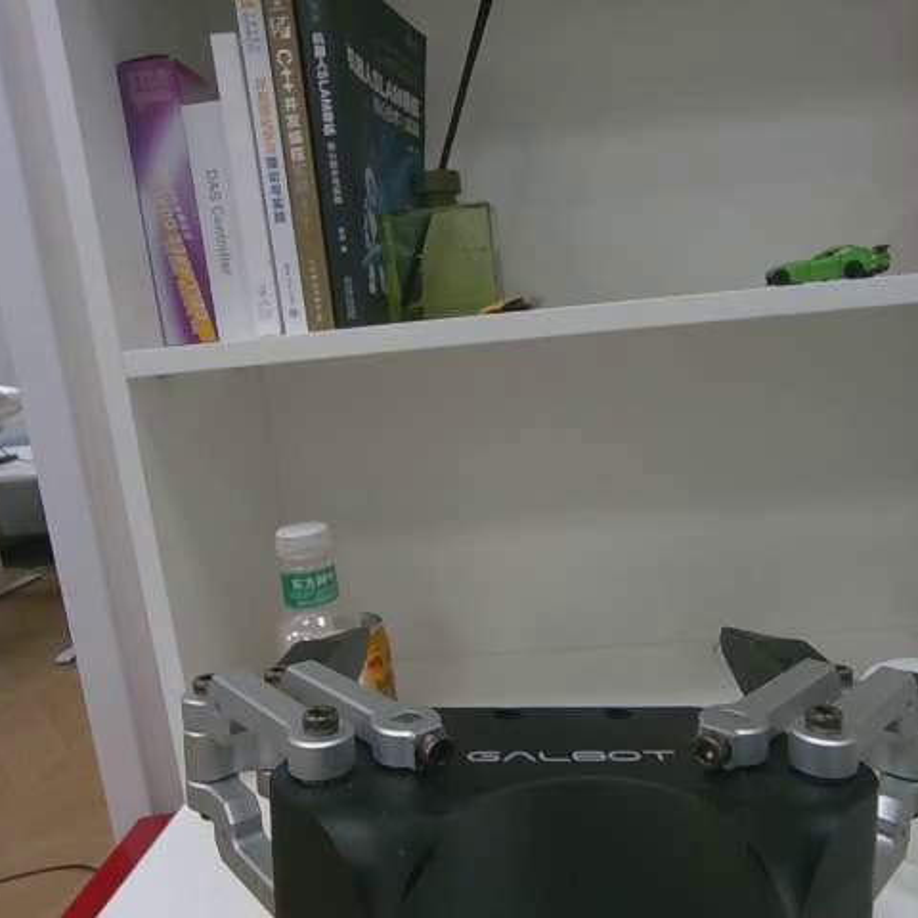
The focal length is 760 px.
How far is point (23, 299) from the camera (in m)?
0.76
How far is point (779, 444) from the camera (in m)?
0.74
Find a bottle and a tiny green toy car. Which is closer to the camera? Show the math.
Bottle: pixel (442, 262), depth ≈ 60.2 cm
Tiny green toy car: pixel (838, 262), depth ≈ 51.4 cm
Compare the depths: 51.4 < 60.2
Closer: tiny green toy car
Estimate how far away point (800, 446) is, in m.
0.73
